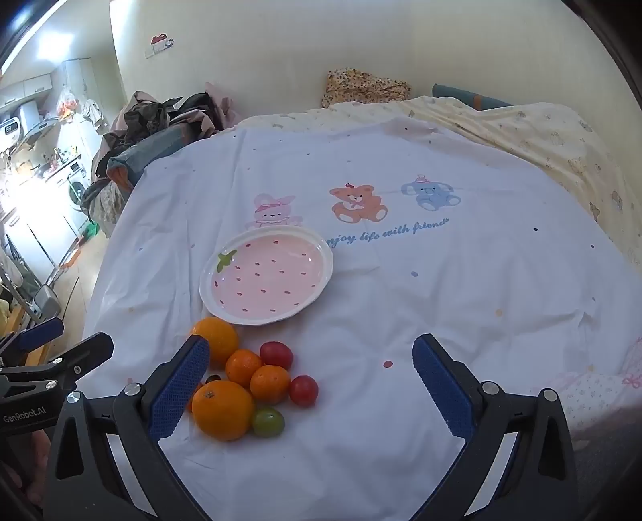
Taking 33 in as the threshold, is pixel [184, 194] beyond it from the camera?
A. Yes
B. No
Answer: B. No
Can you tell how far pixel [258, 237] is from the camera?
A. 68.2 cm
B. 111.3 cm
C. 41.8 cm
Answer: C. 41.8 cm
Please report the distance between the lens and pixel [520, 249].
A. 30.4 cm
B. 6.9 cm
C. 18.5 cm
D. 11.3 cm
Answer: A. 30.4 cm
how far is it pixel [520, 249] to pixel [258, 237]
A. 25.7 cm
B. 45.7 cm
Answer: B. 45.7 cm
